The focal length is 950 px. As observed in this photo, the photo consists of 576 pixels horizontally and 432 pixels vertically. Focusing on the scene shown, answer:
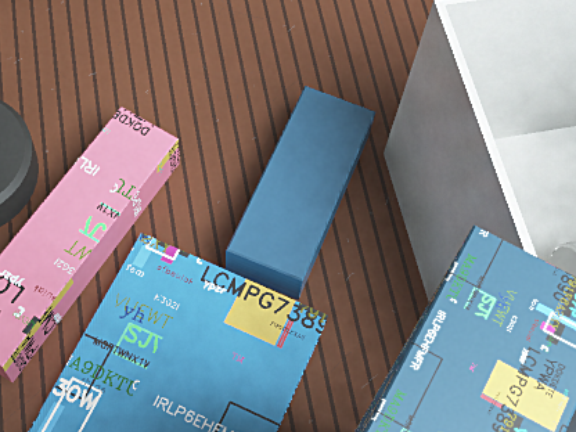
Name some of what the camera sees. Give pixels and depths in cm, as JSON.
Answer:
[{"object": "box", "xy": [63, 244], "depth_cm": 59.2}, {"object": "book", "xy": [159, 423], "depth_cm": 57.1}]

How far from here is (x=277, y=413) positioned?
57.9 cm

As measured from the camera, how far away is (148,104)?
68.3 cm

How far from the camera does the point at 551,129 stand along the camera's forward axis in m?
0.694

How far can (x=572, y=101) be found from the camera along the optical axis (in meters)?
0.662

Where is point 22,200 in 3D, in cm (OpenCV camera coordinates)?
(-17.7, -1.1, 62.8)

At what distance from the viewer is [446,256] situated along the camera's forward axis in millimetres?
580

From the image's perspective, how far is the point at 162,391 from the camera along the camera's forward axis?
22.83 inches

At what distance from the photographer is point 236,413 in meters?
0.577

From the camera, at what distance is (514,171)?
2.221ft
